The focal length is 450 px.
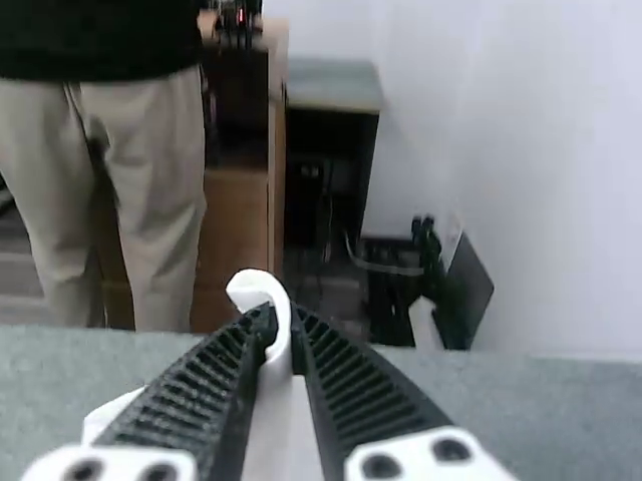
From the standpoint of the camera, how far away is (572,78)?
0.602 meters

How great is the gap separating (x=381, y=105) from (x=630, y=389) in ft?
2.312

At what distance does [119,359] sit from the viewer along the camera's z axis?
50.4 centimetres

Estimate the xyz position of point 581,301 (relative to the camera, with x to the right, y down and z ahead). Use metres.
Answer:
(0.353, 0.089, 0.609)

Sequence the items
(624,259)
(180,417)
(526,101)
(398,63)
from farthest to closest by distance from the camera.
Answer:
(398,63) → (526,101) → (624,259) → (180,417)

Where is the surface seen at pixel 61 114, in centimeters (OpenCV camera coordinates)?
(-41.9, -19.8, 75.8)

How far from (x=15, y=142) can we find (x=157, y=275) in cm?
35.3

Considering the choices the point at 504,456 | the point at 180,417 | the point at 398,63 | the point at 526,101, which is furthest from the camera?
the point at 398,63

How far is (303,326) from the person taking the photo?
12.3 centimetres

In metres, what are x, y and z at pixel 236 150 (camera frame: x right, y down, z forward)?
(-0.193, -0.205, 1.116)

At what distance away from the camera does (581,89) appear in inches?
23.09

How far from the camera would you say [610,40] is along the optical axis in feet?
1.753

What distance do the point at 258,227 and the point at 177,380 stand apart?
1.045 meters

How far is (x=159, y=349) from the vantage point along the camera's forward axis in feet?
1.687

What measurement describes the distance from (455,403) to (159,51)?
640 mm

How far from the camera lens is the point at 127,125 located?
752 millimetres

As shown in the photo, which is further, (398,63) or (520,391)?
(398,63)

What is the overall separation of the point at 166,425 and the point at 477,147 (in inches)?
34.79

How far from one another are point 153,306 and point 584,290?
2.698ft

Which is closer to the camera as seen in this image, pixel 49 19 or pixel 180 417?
pixel 180 417

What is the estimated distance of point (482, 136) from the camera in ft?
2.816

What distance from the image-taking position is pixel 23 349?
0.512 metres

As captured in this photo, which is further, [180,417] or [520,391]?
[520,391]
